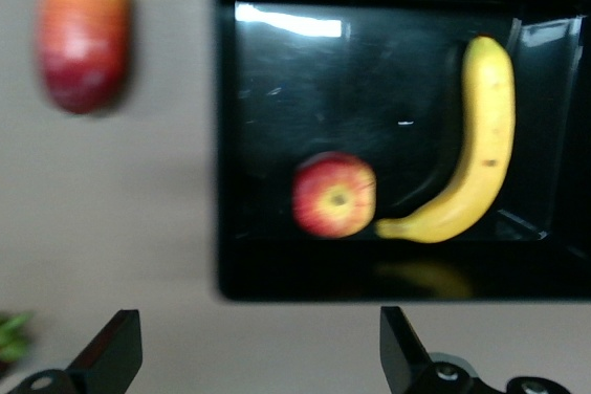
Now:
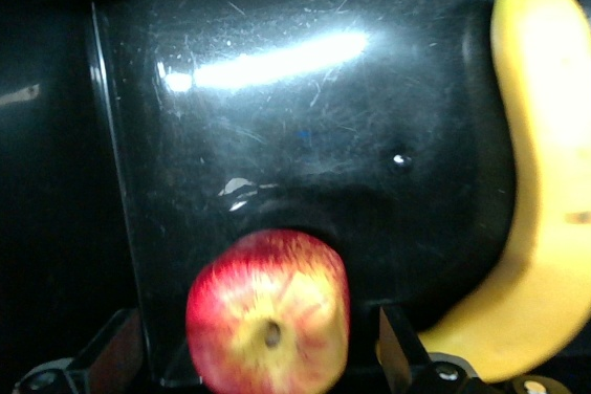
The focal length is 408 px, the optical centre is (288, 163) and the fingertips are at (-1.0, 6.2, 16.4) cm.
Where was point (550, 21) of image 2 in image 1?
[494, 64]
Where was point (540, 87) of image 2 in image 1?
[482, 96]
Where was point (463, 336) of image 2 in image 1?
[423, 219]
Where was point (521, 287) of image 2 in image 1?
[456, 195]
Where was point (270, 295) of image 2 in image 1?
[344, 179]
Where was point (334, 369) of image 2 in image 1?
[366, 219]
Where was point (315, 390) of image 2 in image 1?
[355, 228]
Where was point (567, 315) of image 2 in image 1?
[474, 211]
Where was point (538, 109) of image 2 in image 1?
[479, 107]
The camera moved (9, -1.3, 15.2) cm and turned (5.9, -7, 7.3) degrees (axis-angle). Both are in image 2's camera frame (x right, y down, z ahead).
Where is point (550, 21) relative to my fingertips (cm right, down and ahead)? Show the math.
In image 1: (494, 64)
Lens distortion: small
With the camera's turn undone = (494, 64) rotated by (-5.9, 7, -7.3) degrees = (542, 73)
Disparity in y = 73 - 21 = 52 px
Pixels from centre = 73 - 163 = -90 px
Depth = (focal length × move down - pixels from centre × move ahead) / disparity = (408 × (-1.3) - (-90) × 15.2) / 52 = (-530.4 - (-1368)) / 52 = 837.6 / 52 = 16.1 cm
Right of the camera ≈ 10.5 cm
Down from the camera ≈ -5.7 cm
From the fingertips = (right, down, depth) - fingertips = (10.5, -5.7, 16.1) - (-1.0, 6.2, 16.4) = (11.5, -11.9, -0.3) cm
Would the fingertips close on that exact spot? no
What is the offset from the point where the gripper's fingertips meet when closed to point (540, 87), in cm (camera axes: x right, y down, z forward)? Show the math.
In image 1: (482, 96)
Lens distortion: small
With the camera's turn undone = (482, 96) rotated by (-5.9, 7, -7.3) degrees = (535, 107)
Disparity in y = 107 - 87 = 20 px
Pixels from centre = 107 - 163 = -56 px
Depth = (focal length × move down - pixels from centre × move ahead) / disparity = (408 × (-1.3) - (-56) × 15.2) / 20 = (-530.4 - (-851.2)) / 20 = 320.8 / 20 = 16.0 cm
Right of the camera ≈ 10.0 cm
Down from the camera ≈ -3.1 cm
From the fingertips = (right, down, depth) - fingertips = (10.0, -3.1, 16.0) - (-1.0, 6.2, 16.4) = (11.0, -9.3, -0.4) cm
Would the fingertips close on that exact spot? no
